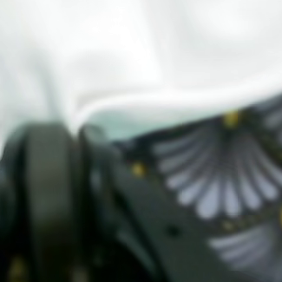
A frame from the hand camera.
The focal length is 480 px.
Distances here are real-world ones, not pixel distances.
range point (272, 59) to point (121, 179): 4.4 centimetres
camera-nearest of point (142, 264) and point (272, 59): Point (142, 264)
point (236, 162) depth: 11.8 centimetres
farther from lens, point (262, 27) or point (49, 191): Point (262, 27)
